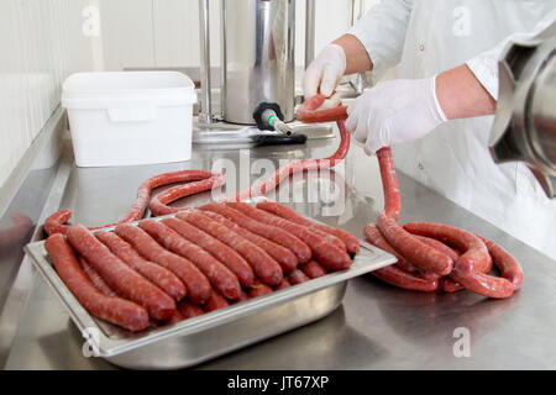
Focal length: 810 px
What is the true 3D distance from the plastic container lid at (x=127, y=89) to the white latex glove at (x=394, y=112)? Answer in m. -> Around 0.463 metres.
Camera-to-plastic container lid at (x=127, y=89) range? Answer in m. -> Around 1.355 metres.
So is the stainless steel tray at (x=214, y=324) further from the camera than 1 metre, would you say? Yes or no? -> No.
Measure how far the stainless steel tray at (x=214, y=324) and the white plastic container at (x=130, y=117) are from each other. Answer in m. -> Around 0.600 metres.
